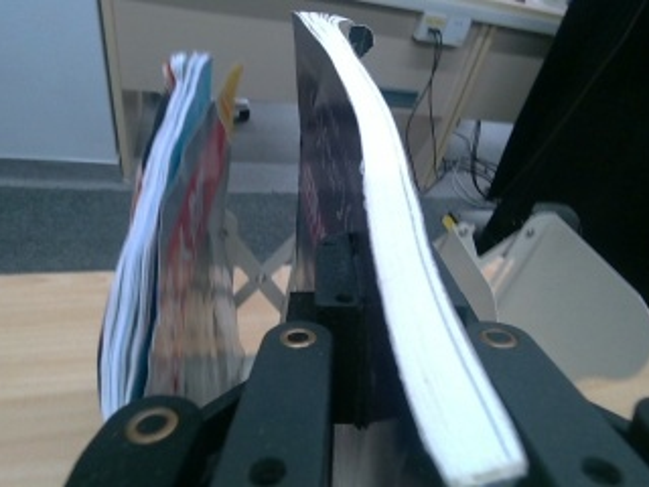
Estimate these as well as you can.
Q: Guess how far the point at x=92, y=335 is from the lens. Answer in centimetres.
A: It's roughly 39.5 centimetres from the lens.
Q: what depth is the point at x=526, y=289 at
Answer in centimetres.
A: Around 41.7 centimetres.
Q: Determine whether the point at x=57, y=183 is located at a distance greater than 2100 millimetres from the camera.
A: No.
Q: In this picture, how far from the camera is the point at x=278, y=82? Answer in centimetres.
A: About 145.2 centimetres from the camera.
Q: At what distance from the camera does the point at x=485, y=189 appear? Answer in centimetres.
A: I'd say 197.2 centimetres.
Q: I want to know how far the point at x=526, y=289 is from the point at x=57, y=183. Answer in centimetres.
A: roughly 156.3 centimetres
